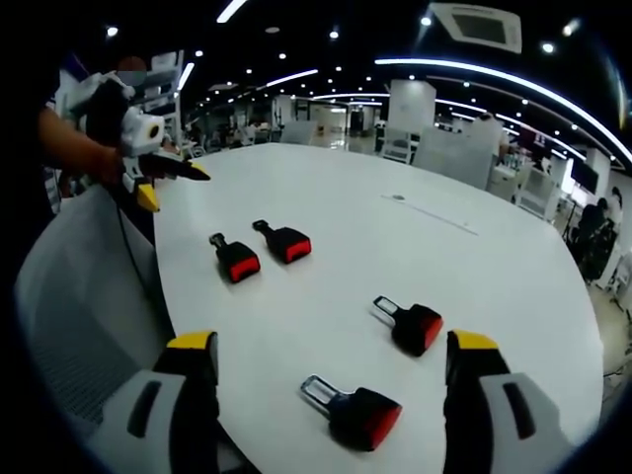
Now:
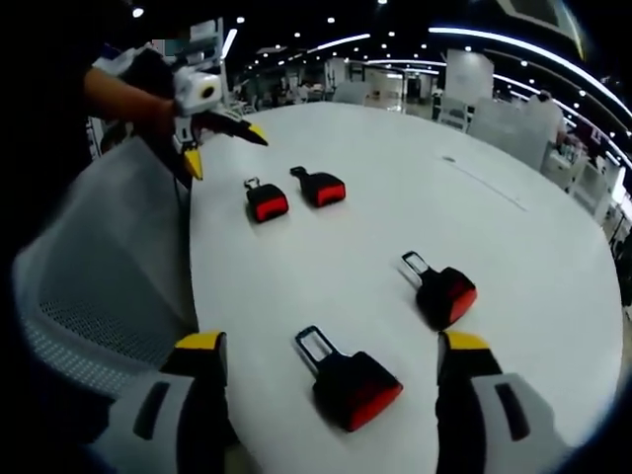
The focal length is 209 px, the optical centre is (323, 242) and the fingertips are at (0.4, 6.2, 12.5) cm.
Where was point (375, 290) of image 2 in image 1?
[356, 335]
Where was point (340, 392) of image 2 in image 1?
[354, 421]
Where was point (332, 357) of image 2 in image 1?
[337, 398]
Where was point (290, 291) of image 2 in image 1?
[282, 347]
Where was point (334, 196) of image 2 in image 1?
[301, 251]
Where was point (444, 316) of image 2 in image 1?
[420, 344]
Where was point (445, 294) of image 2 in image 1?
[417, 327]
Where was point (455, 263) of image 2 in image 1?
[420, 299]
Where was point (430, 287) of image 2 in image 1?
[402, 324]
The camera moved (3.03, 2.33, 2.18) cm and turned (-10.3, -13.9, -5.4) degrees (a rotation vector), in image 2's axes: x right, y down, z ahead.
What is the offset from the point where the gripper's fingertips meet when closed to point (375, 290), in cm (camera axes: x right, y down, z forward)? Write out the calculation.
Same point in image 1: (356, 335)
Lens distortion: small
Without the rotation = (356, 335) rotated by (10.3, 13.9, 5.4) degrees = (400, 302)
Disparity in x = 400 − 375 = 25 px
Pixels from centre = 400 − 323 = 77 px
Depth = (focal length × move right − pixels from centre × move ahead) / disparity = (209 × 3.03 − 77 × 2.18) / 25 = (633.27 − 167.86) / 25 = 465.41 / 25 = 18.6 cm
Right of the camera ≈ 4.9 cm
Down from the camera ≈ 4.5 cm
Offset = (right, down, depth) − fingertips = (4.9, 4.5, 18.6) − (0.4, 6.2, 12.5) = (4.5, -1.7, 6.1) cm
Between the fingers? no
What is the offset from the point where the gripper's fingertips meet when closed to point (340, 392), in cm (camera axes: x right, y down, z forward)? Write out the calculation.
Same point in image 1: (354, 421)
Lens distortion: noticeable, but triangulation still works here
Without the rotation = (354, 421) rotated by (10.3, 13.9, 5.4) degrees = (387, 375)
Disparity in x = 387 − 340 = 47 px
Pixels from centre = 387 − 323 = 64 px
Depth = (focal length × move right − pixels from centre × move ahead) / disparity = (209 × 3.03 − 64 × 2.18) / 47 = (633.27 − 139.52) / 47 = 493.75 / 47 = 10.5 cm
Right of the camera ≈ 1.0 cm
Down from the camera ≈ 9.3 cm
Offset = (right, down, depth) − fingertips = (1.0, 9.3, 10.5) − (0.4, 6.2, 12.5) = (0.6, 3.1, -2.0) cm
Between the fingers? no
